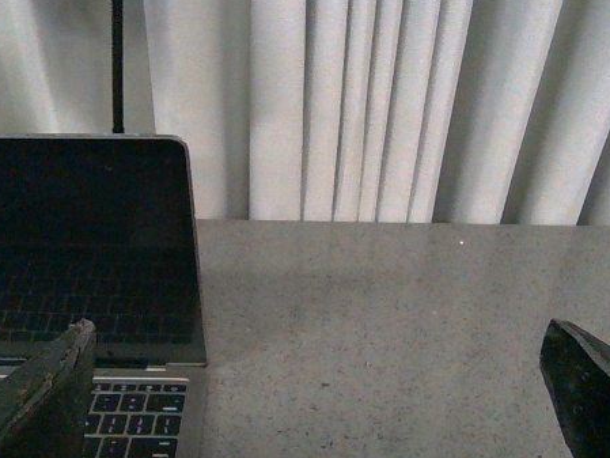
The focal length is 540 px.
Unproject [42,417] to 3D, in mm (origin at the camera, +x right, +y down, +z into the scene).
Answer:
(-38, 27, 76)

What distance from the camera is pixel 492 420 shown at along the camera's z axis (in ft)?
1.33

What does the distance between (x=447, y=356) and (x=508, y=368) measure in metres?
0.05

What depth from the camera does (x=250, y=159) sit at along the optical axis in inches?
23.92

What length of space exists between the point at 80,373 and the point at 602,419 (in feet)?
0.28

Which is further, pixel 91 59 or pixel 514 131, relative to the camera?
pixel 514 131

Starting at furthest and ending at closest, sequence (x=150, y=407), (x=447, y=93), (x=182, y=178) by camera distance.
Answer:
(x=447, y=93) > (x=150, y=407) > (x=182, y=178)

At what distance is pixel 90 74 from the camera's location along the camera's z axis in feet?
1.78

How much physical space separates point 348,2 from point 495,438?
381mm

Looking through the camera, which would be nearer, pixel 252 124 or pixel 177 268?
pixel 177 268

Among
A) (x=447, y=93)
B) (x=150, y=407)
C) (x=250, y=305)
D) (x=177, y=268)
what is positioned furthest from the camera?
(x=447, y=93)

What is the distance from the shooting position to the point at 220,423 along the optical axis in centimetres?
39.0

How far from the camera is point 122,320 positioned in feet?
1.26

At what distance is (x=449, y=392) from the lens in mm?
428

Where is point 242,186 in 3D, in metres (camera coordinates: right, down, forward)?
(-0.075, -0.050, 0.640)

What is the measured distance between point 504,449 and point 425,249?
9.67 inches

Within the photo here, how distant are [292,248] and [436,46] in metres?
0.25

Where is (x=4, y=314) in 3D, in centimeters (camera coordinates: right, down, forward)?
(-21.6, 6.2, 37.5)

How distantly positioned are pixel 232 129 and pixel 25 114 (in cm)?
24.2

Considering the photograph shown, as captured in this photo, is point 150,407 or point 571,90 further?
point 571,90

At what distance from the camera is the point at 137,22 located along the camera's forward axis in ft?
1.70

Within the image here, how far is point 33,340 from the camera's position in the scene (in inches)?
15.45

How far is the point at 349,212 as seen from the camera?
63.1cm
